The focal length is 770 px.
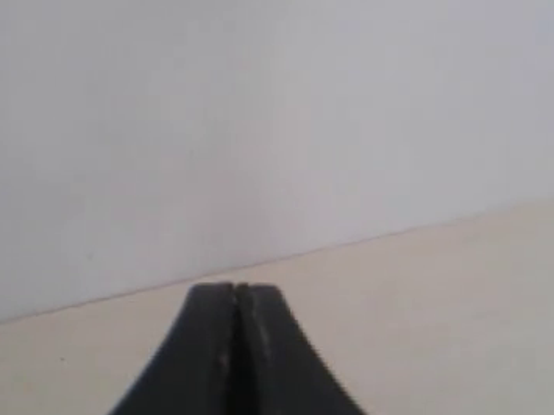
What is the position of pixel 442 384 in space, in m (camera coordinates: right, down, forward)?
(0.124, 0.133, 0.609)

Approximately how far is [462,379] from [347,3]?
1.017 feet

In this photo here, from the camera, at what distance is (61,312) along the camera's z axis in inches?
25.90

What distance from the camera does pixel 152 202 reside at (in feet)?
2.09

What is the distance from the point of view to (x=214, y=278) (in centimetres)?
70.9

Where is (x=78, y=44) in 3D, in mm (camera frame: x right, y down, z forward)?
(-142, -117, 536)

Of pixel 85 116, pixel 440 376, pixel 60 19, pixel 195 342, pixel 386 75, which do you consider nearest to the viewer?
pixel 195 342

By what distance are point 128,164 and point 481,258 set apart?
36.9 centimetres

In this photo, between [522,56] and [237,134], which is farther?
[522,56]

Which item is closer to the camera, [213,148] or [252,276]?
[213,148]

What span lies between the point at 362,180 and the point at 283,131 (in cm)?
11.1

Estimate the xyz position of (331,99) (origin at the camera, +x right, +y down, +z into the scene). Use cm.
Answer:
(4.8, -9.5, 66.8)

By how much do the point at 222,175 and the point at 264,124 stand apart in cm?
5.7

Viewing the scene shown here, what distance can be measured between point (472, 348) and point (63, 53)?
0.40 m

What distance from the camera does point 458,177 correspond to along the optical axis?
793 millimetres

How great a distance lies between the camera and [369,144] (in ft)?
2.35

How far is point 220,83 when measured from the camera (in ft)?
2.00

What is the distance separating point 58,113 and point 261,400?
1.659 feet

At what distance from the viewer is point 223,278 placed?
2.334 feet

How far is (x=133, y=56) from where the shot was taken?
562 mm

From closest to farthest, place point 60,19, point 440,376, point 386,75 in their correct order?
point 60,19 < point 440,376 < point 386,75

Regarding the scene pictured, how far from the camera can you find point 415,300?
2.313 ft
